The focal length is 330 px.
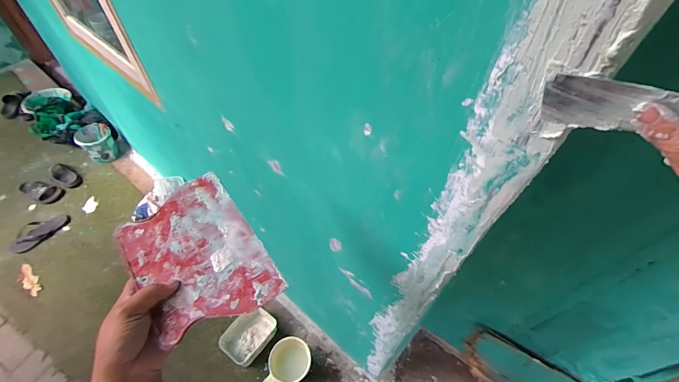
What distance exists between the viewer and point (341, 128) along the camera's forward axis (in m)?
0.457

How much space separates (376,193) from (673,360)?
743 mm

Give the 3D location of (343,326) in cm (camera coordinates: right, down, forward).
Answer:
(1.5, 45.1, 109.2)

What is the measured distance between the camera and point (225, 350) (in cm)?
130.9

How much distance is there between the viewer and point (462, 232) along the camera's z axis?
408 mm

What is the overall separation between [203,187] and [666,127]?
0.477m

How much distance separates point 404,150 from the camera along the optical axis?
0.390m

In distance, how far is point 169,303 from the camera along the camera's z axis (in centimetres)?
37.6

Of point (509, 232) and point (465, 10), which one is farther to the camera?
point (509, 232)

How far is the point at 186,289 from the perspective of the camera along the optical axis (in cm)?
38.8

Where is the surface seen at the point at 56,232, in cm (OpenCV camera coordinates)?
(-161.5, 23.6, 186.9)

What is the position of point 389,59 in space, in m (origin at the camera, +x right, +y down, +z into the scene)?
(0.051, -0.133, 0.332)

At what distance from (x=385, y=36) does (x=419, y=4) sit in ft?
0.160

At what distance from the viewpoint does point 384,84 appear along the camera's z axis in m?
0.357

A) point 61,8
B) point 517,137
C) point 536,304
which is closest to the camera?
point 517,137

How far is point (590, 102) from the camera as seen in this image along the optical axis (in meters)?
0.225

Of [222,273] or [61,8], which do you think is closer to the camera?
[222,273]

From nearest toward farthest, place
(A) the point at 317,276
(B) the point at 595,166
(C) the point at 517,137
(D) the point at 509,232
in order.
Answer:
(C) the point at 517,137
(B) the point at 595,166
(D) the point at 509,232
(A) the point at 317,276

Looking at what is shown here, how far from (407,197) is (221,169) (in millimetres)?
670

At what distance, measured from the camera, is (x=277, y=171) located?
70.2 cm

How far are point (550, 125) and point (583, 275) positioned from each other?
56.9 centimetres

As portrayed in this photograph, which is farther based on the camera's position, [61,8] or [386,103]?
[61,8]

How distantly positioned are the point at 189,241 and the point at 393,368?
117.0 centimetres
